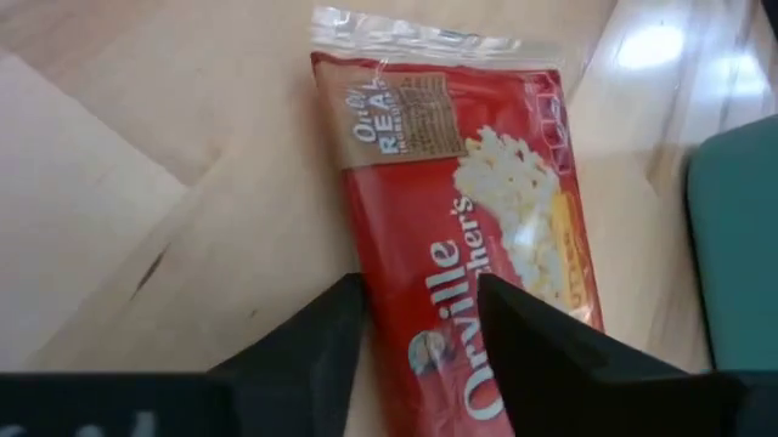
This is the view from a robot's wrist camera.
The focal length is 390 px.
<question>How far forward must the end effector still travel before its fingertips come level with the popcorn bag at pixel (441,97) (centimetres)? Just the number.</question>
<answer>1.5</answer>
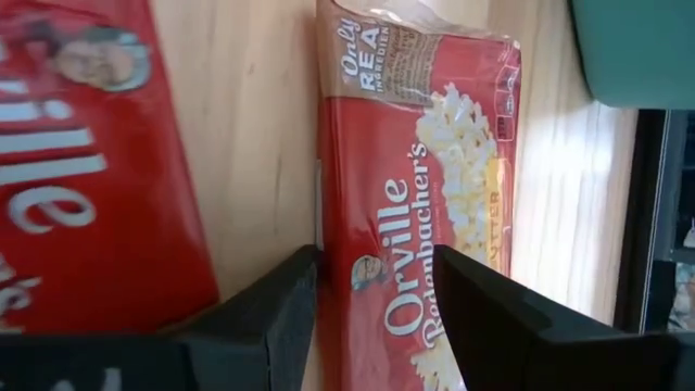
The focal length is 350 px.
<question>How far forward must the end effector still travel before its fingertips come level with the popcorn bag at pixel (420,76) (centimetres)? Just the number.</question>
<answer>2.1</answer>
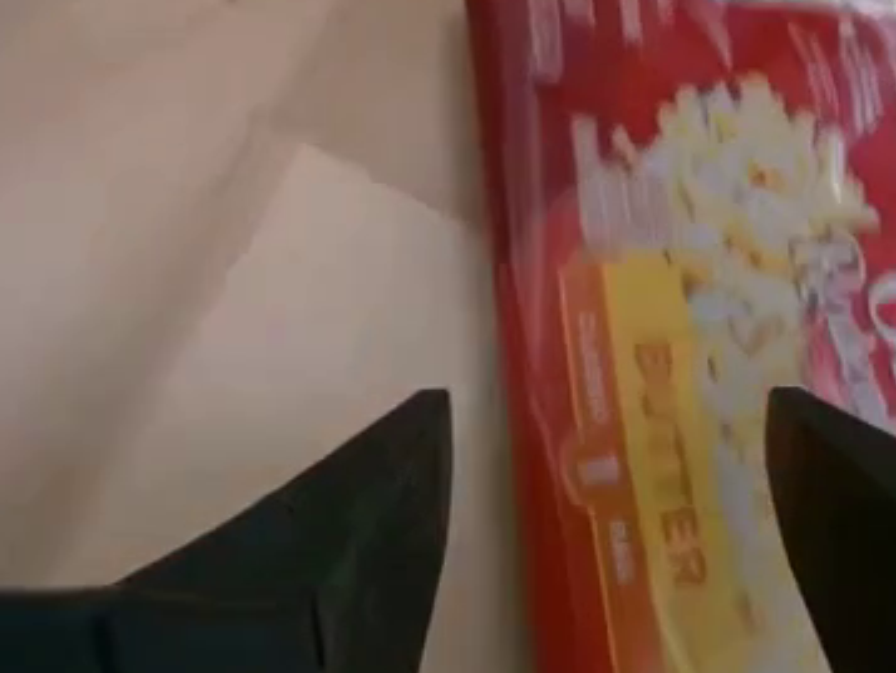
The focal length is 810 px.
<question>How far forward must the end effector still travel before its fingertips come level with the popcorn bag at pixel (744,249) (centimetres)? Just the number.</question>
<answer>2.7</answer>
